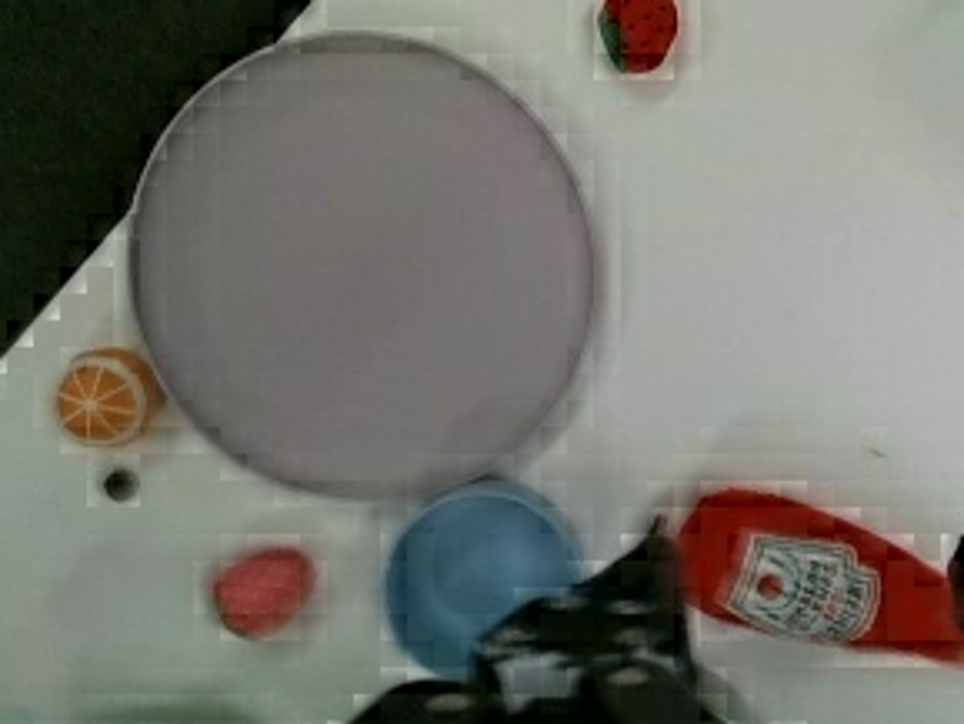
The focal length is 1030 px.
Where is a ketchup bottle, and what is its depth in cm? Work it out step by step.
Position in the image: (795, 575)
Edge pixels: (813, 638), (846, 523)
Apparent size = √((846 − 813)² + (638 − 523)²) = 120 px
Real size ≈ 6.6 cm
Depth = focal length × real size ÷ apparent size = 1030 × 6.6 ÷ 120 = 56.6 cm
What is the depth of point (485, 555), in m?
0.568
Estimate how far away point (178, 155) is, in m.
0.537
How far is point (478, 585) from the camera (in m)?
0.567
